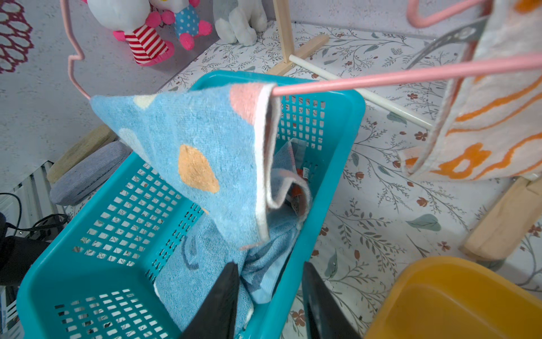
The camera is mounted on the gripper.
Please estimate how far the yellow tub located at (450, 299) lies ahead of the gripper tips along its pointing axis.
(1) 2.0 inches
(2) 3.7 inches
(1) 2.0 inches
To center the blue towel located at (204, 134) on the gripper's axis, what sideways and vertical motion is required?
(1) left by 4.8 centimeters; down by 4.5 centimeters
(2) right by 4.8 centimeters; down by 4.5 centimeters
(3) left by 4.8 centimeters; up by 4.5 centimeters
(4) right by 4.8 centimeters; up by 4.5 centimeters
(3) left by 4.8 centimeters; up by 4.5 centimeters
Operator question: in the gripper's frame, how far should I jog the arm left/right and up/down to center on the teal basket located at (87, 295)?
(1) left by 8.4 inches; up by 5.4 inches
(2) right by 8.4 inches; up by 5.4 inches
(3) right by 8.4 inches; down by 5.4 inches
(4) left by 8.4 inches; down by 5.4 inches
(4) left by 8.4 inches; down by 5.4 inches
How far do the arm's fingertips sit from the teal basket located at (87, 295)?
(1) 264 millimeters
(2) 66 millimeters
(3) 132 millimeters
(1) 264 millimeters
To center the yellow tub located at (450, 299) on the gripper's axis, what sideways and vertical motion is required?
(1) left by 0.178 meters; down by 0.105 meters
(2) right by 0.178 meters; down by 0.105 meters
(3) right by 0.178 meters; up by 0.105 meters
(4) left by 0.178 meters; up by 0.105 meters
(2) right by 0.178 meters; down by 0.105 meters
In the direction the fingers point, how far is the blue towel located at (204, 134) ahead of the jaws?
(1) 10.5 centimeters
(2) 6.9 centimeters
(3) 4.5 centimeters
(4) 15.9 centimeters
(2) 6.9 centimeters
